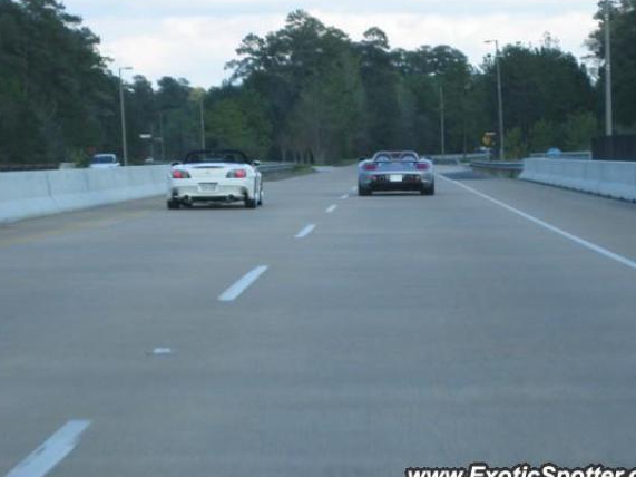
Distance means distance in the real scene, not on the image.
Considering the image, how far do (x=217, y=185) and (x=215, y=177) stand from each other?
17 centimetres

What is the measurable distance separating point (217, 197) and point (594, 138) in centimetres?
2312

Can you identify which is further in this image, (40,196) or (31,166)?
(31,166)

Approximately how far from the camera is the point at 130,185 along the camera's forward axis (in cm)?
3530

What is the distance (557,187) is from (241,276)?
27.8 metres

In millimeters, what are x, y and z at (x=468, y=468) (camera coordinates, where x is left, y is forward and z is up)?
(-670, 5449, -1025)

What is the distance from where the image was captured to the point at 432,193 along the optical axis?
33.1 metres

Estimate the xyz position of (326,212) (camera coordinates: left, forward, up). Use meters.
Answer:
(-0.18, 24.95, 0.53)

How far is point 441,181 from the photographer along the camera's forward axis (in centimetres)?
4982

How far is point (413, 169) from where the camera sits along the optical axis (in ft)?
106

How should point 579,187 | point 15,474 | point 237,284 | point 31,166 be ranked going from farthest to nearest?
point 31,166 → point 579,187 → point 237,284 → point 15,474

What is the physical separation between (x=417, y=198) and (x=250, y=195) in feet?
20.5

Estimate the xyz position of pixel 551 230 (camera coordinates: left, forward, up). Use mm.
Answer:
(-3695, 19290, 132)

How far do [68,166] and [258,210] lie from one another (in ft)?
172

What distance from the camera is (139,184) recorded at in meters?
36.5

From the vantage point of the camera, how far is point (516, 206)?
26.8 m

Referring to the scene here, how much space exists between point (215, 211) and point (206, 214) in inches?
53.1

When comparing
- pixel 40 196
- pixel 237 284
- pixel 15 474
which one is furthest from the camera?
pixel 40 196

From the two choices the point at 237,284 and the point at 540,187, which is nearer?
the point at 237,284

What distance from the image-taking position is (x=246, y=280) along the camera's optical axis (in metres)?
12.6

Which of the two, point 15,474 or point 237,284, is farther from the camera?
point 237,284

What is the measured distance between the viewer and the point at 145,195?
3658cm

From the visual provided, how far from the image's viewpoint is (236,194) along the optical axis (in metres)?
25.9
